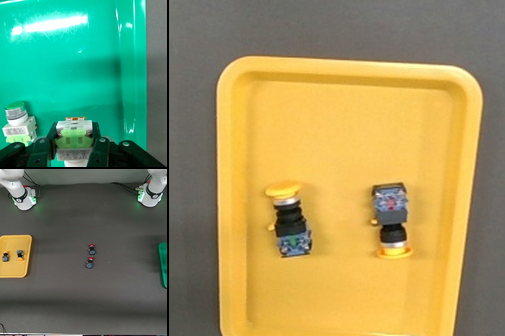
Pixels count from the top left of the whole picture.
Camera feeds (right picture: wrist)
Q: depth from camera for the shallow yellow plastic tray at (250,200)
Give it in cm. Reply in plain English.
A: The range from the camera to the shallow yellow plastic tray at (250,200) is 56.6cm.
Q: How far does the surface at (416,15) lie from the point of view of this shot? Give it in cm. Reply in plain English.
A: The estimated depth of the surface at (416,15) from the camera is 53.0cm.
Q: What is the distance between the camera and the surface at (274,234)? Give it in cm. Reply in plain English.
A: The surface at (274,234) has a depth from the camera of 57.2cm.
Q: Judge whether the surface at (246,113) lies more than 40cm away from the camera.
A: yes
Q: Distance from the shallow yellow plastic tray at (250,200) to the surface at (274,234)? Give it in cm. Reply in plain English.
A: The distance from the surface at (274,234) to the shallow yellow plastic tray at (250,200) is 4.7cm.
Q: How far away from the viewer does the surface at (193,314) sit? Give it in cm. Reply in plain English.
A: In this image, the depth of the surface at (193,314) is roughly 59.4cm.
